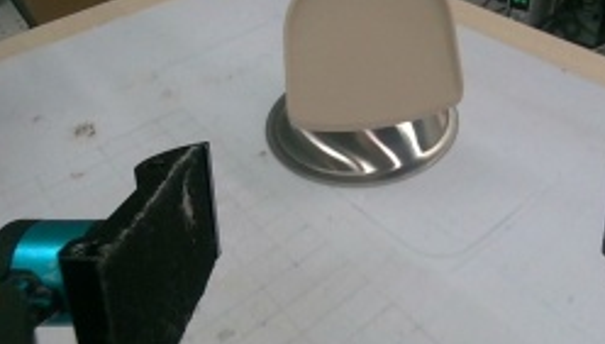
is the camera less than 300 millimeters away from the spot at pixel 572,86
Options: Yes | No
No
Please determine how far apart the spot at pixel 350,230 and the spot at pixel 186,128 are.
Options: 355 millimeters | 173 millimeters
173 millimeters
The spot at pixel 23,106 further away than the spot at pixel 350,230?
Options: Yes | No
Yes
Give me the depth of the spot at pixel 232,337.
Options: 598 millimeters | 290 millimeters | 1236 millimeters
290 millimeters
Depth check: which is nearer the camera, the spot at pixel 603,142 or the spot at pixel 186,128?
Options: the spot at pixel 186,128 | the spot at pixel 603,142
the spot at pixel 603,142
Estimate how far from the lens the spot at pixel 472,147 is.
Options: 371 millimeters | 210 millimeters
371 millimeters
